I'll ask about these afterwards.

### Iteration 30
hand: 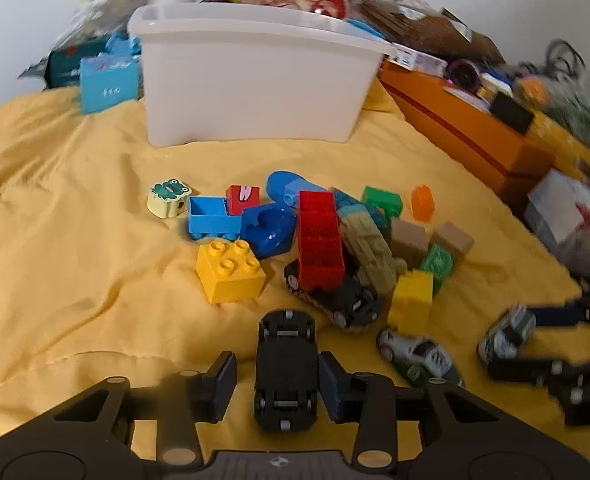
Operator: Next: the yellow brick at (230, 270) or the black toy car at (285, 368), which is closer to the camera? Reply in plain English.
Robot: The black toy car, by the look of it.
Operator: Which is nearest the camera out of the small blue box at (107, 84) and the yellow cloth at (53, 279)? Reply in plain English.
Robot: Pretty sure it's the yellow cloth.
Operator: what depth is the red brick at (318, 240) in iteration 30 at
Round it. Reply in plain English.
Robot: Close to 19cm.
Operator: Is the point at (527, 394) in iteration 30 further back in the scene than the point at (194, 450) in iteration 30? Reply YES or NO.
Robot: YES

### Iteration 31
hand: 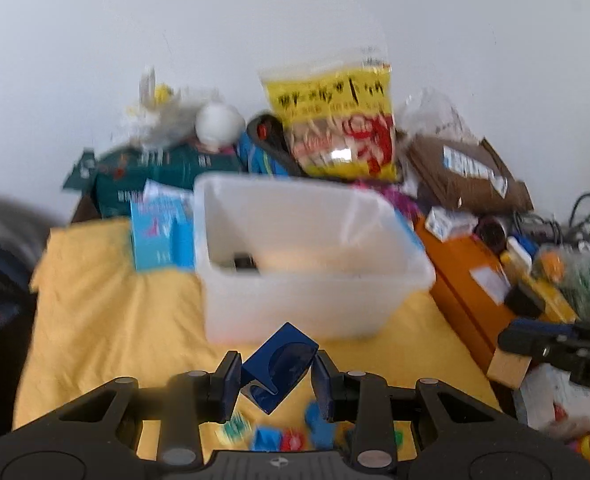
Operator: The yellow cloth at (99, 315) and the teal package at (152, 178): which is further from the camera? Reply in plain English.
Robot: It's the teal package.
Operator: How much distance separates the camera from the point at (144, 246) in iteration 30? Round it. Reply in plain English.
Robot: 19cm from the camera.
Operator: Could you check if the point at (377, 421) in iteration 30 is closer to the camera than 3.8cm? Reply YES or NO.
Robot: NO
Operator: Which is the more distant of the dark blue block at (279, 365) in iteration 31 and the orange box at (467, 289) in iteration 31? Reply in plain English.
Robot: The orange box is farther.
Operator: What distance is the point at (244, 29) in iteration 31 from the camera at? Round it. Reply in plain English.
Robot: That's 57cm.
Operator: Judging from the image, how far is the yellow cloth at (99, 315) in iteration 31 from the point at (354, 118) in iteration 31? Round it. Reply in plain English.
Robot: That's roughly 55cm.
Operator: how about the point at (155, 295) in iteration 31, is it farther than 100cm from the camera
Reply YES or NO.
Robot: NO
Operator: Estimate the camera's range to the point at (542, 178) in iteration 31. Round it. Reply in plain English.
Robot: It's 75cm away.
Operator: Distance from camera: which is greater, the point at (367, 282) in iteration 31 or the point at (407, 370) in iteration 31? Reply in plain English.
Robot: Probably the point at (407, 370) in iteration 31.
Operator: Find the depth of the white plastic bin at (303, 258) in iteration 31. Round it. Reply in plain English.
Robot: Its depth is about 53cm.
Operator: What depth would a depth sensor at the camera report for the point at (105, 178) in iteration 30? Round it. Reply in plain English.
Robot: Roughly 24cm from the viewpoint.
